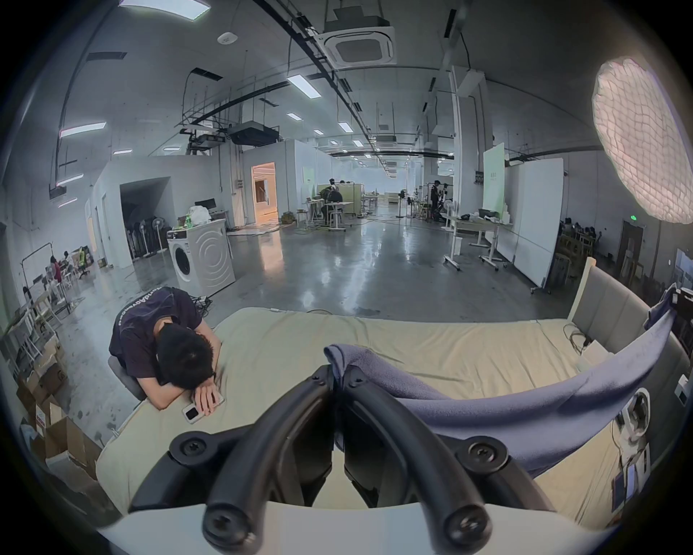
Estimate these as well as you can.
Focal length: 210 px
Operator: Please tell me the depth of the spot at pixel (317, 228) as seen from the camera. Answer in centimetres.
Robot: 576.6 centimetres
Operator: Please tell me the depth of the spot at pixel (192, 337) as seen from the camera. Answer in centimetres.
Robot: 56.3 centimetres
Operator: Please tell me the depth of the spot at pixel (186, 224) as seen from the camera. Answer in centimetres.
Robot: 176.0 centimetres
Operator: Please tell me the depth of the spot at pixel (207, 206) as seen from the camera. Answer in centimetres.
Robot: 577.0 centimetres
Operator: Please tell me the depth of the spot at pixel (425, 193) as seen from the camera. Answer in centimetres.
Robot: 615.1 centimetres
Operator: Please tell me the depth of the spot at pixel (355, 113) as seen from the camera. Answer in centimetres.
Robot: 552.4 centimetres
